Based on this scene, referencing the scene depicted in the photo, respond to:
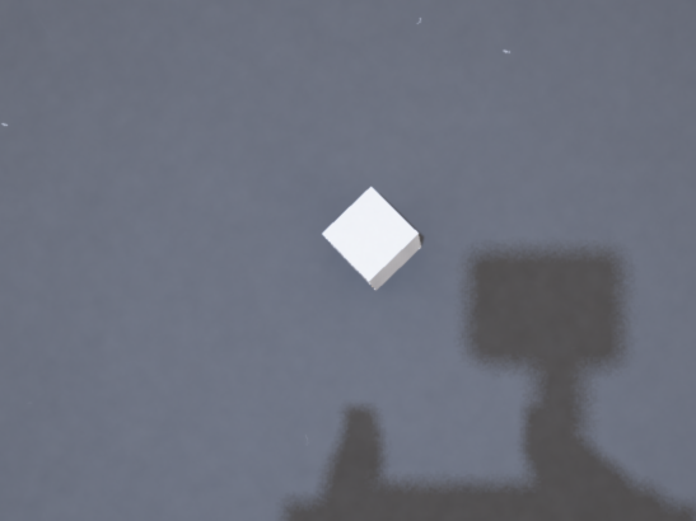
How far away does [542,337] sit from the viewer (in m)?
0.361

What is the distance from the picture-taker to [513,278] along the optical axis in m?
0.368

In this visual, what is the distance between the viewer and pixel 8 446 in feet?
1.286

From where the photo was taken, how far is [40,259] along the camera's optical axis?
0.409 meters

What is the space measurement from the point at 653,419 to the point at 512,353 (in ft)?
0.248

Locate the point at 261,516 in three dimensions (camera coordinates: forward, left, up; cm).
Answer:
(36.5, 4.5, -13.3)

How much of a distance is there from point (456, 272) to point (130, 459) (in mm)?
201

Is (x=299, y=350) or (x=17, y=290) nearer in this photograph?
(x=299, y=350)

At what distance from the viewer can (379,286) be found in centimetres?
37.6

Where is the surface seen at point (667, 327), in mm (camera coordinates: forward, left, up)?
(353, -161, -34)

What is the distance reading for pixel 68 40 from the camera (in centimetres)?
43.3

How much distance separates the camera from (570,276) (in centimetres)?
36.4

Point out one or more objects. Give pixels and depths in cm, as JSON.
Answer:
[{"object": "cube", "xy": [373, 238], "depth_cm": 34.8}]

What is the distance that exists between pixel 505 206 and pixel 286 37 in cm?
16.0

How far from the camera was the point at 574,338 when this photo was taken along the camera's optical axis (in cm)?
35.8

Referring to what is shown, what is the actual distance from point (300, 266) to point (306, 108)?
90 mm
